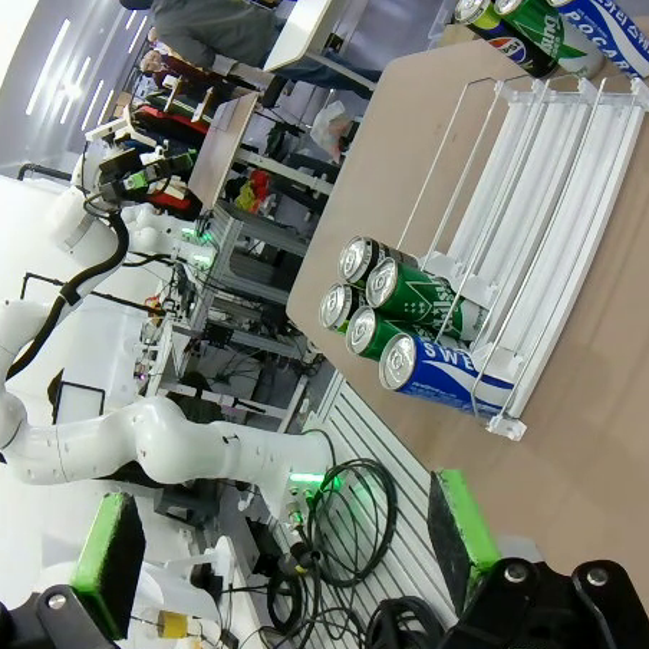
<question>Before I do anything, I need to know how wide the blue can near (418, 368) is. Answer in meters. Answer in JSON.</question>
<answer>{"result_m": 0.049}</answer>
<question>Tell me which of the blue can near (418, 368) and the can rack near (517, 257) is more distant from the lens. Answer in JSON.</question>
<answer>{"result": "can rack"}</answer>
<question>What distance is there between the can rack near (517, 257) and the blue can near (418, 368), in meters? Answer in JSON.</question>
<answer>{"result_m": 0.203}</answer>
